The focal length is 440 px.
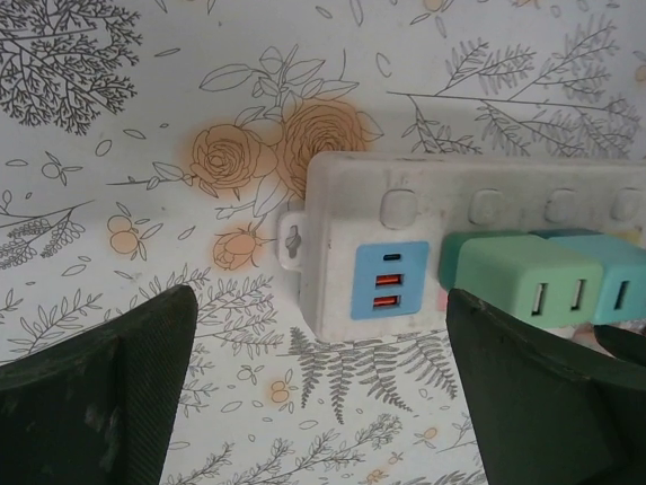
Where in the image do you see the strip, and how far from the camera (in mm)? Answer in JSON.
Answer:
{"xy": [490, 200], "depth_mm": 190}

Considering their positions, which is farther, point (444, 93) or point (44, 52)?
point (444, 93)

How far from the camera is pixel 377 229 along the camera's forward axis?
0.580 ft

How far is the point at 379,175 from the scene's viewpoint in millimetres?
169

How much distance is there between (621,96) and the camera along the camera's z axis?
23.4 cm

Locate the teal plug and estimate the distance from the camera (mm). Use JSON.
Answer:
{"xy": [633, 289], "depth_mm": 170}

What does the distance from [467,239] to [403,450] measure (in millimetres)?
154

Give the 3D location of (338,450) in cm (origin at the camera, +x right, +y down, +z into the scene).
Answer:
(0.9, 11.9, 25.2)

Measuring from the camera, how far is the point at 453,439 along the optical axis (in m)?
0.282

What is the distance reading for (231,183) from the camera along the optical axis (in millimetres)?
182

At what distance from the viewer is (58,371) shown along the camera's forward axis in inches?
3.01

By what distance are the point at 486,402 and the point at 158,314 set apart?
8.7 cm

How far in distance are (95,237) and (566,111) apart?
9.07 inches

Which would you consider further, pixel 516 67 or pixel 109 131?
pixel 516 67

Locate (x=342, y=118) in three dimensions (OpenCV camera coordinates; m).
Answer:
(0.008, -0.053, 0.189)

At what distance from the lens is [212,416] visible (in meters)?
0.217

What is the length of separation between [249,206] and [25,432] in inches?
5.18

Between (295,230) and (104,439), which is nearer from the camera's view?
(104,439)

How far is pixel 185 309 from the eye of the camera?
136 millimetres
